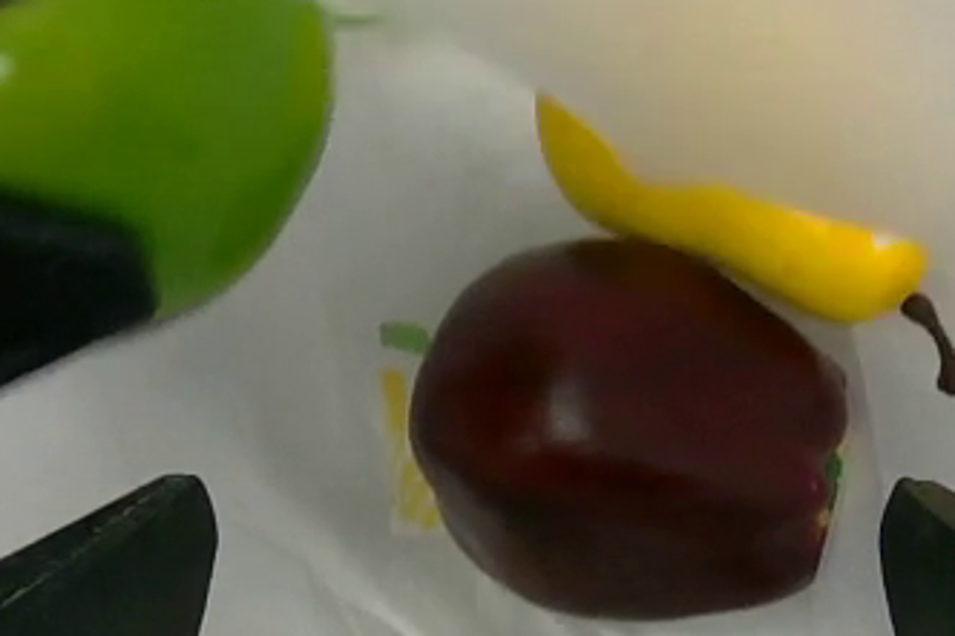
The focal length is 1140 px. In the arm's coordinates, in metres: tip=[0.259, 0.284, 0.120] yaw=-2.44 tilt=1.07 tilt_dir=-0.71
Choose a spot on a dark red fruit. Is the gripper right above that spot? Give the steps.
Dark red fruit: at (625, 418)
Where the gripper would land: (645, 517)
Gap right in the picture ~ -0.003 m
Gap up in the picture ~ 0.018 m
Picture right, in the arm's axes = (cos(yaw), sin(yaw)) = (cos(-2.44), sin(-2.44)) = (-0.764, -0.645)
Picture up, in the arm's axes = (-sin(yaw), cos(yaw)) = (0.645, -0.764)
Move = gap right * picture right + gap up * picture up = -0.003 * (-0.764, -0.645) + 0.018 * (0.645, -0.764) = (0.014, -0.012) m
New position = tip + move = (0.259, 0.284) + (0.014, -0.012) = (0.273, 0.272) m
Length of the move = sqrt(0.014**2 + (-0.012)**2) = 0.018 m
Lined up (within 0.02 m)? 0.018 < 0.02, so yes
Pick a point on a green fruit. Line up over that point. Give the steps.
Green fruit: at (10, 47)
Where the gripper would land: (645, 517)
Gap right in the picture ~ -0.039 m
Gap up in the picture ~ 0.045 m
Picture right, in the arm's axes = (cos(yaw), sin(yaw)) = (cos(-2.44), sin(-2.44)) = (-0.764, -0.645)
Picture up, in the arm's axes = (-sin(yaw), cos(yaw)) = (0.645, -0.764)
Move = gap right * picture right + gap up * picture up = -0.039 * (-0.764, -0.645) + 0.045 * (0.645, -0.764) = (0.059, -0.009) m
New position = tip + move = (0.259, 0.284) + (0.059, -0.009) = (0.318, 0.275) m
Length of the move = sqrt(0.059**2 + (-0.009)**2) = 0.060 m
Lined up to begin with (within 0.02 m)? 0.060 >= 0.02, so no
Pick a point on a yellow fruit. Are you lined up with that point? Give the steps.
Yellow fruit: at (740, 234)
Where the gripper would land: (645, 517)
Gap right in the picture ~ 0.014 m
Gap up in the picture ~ 0.063 m
Picture right, in the arm's axes = (cos(yaw), sin(yaw)) = (cos(-2.44), sin(-2.44)) = (-0.764, -0.645)
Picture up, in the arm's axes = (-sin(yaw), cos(yaw)) = (0.645, -0.764)
Move = gap right * picture right + gap up * picture up = 0.014 * (-0.764, -0.645) + 0.063 * (0.645, -0.764) = (0.030, -0.057) m
New position = tip + move = (0.259, 0.284) + (0.030, -0.057) = (0.289, 0.227) m
Length of the move = sqrt(0.030**2 + (-0.057)**2) = 0.064 m
Lined up (within 0.02 m)? 0.064 >= 0.02, so no
